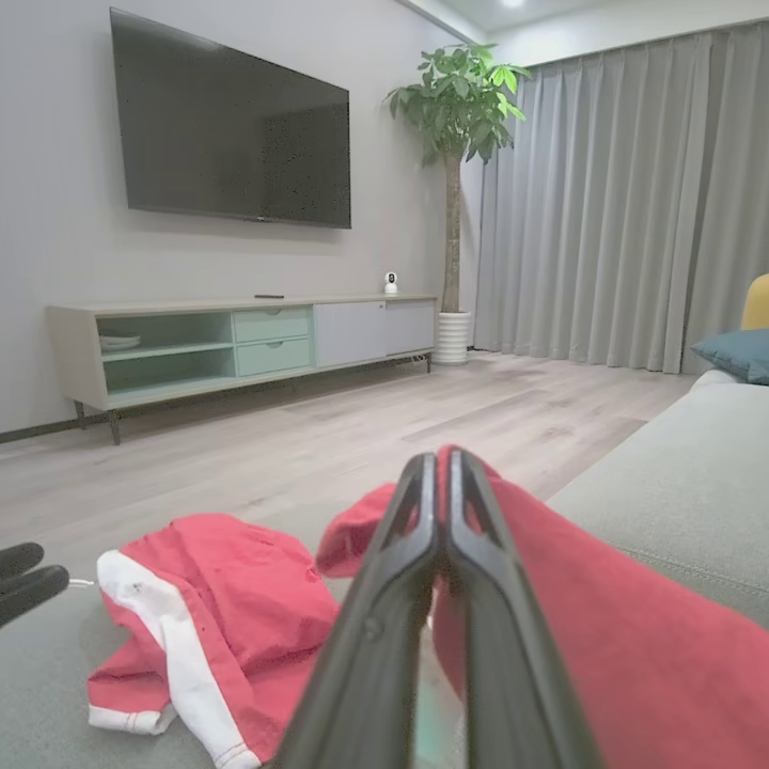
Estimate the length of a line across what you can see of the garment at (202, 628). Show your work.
Real span ~ 16.3 cm
Endpoints: (169, 723), (240, 521)
Span in pixels = sqrt((240 - 169)**2 + (723 - 521)**2) = 214 px
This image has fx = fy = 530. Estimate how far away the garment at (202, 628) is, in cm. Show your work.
Depth = focal length * real span / span in pixels = 530 * 16.3 / 214 = 40.4 cm
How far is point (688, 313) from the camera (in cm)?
347.8
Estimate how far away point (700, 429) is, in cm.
97.1
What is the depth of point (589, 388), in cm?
306.2
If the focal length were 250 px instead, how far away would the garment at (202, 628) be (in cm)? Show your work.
Depth = focal length * real span / span in pixels = 250 * 16.3 / 214 = 19.0 cm
